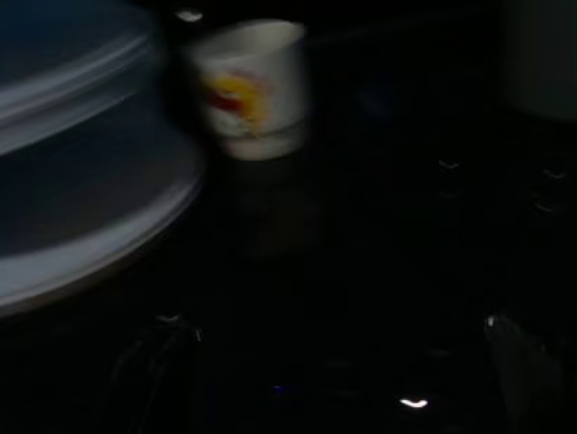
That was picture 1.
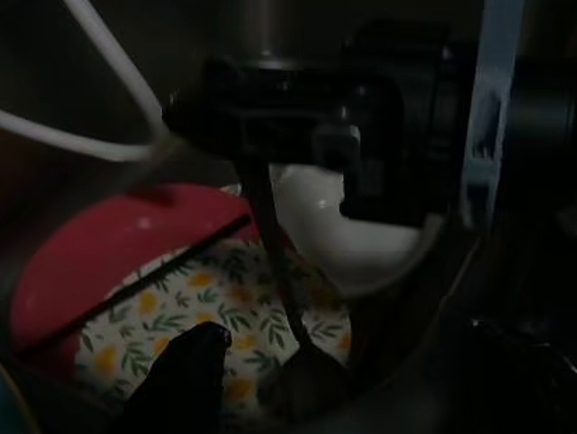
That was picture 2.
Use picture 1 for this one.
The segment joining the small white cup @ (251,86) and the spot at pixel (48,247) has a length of 16.9 centimeters.
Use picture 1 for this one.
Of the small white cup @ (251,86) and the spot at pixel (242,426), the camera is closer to the spot at pixel (242,426).
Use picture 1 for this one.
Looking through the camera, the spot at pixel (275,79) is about 40.3 centimeters away.
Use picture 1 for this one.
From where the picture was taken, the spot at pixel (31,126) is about 29.5 centimeters away.
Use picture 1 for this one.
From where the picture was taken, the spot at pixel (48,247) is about 35.4 centimeters away.
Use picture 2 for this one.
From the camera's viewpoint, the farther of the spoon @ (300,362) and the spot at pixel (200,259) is the spot at pixel (200,259).
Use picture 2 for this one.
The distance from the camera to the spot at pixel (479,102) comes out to 16.3 centimeters.
